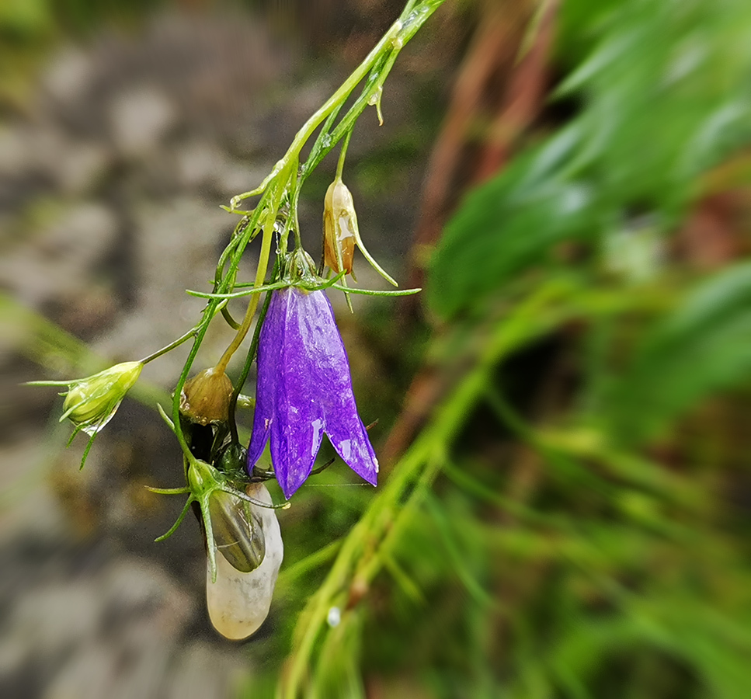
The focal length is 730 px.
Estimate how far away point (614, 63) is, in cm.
10.8
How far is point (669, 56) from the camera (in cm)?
10.4
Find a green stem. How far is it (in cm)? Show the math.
Location: (326, 110)
Edges: (234, 210), (433, 0)
Span in the image = sqrt((433 - 234)**2 + (210 - 0)**2) = 289 px
Physical span ~ 2.6 cm
Depth = focal length * physical span / span in the image = 730 * 2.6 / 289 = 6.6 cm
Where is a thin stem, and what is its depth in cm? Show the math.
Location: (258, 272)
Edges: (225, 370), (290, 163)
Span in the image = sqrt((290 - 225)**2 + (370 - 163)**2) = 217 px
Physical span ~ 2.1 cm
Depth = focal length * physical span / span in the image = 730 * 2.1 / 217 = 7.1 cm
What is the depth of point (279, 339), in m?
0.07
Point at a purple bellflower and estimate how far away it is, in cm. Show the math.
Location: (305, 391)
Edges: (291, 286), (304, 481)
Span in the image = sqrt((304 - 291)**2 + (481 - 286)**2) = 195 px
Physical span ~ 1.9 cm
Depth = focal length * physical span / span in the image = 730 * 1.9 / 195 = 7.1 cm
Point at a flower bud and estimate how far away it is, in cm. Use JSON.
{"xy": [338, 227], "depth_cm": 7.2}
